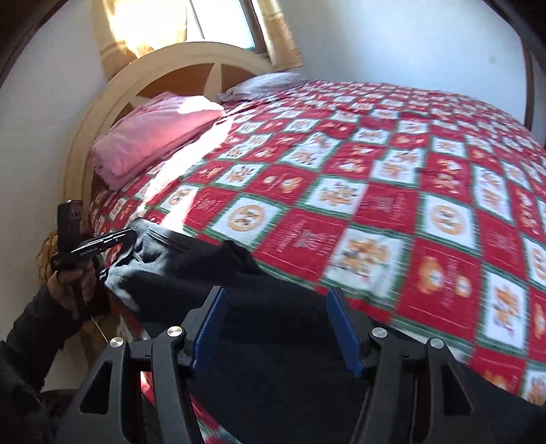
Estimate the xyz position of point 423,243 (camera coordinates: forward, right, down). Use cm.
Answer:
(19.7, 17.0, 0.9)

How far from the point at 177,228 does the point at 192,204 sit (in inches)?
2.28

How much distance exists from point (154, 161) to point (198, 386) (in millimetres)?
778

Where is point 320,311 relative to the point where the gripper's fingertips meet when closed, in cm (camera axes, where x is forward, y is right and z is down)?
(2.0, 3.4, 2.1)

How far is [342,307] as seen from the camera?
8.6 cm

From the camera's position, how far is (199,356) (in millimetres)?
62

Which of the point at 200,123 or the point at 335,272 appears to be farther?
the point at 200,123

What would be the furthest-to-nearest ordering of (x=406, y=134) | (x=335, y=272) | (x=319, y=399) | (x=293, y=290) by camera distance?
(x=406, y=134)
(x=335, y=272)
(x=293, y=290)
(x=319, y=399)

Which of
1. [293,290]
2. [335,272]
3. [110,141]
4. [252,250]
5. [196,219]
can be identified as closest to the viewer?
[293,290]

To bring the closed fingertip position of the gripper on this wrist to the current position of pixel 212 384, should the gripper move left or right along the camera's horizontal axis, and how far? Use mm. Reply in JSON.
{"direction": "left", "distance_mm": 50}

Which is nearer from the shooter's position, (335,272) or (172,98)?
(335,272)

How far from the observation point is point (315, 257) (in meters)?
0.232

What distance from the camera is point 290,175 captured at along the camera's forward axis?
352 millimetres

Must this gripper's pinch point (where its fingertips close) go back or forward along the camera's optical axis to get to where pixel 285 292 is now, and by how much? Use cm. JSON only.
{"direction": "forward", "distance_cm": 4.0}

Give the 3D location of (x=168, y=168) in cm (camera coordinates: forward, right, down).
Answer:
(54.8, -32.0, -19.8)

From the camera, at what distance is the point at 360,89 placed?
31.39 inches

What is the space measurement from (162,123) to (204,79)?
0.705 metres

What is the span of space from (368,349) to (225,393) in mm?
120

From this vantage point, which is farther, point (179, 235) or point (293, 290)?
point (179, 235)

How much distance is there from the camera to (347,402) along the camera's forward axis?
0.104 meters

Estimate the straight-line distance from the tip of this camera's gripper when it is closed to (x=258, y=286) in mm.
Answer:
60

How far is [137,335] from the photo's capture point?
232 millimetres

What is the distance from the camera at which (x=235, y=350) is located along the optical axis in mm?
151

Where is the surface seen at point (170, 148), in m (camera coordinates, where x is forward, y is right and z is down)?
(0.696, -0.410, -0.338)

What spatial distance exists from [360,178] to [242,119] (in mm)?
600

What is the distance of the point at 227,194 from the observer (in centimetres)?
35.3

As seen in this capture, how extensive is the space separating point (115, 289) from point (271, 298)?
0.229m
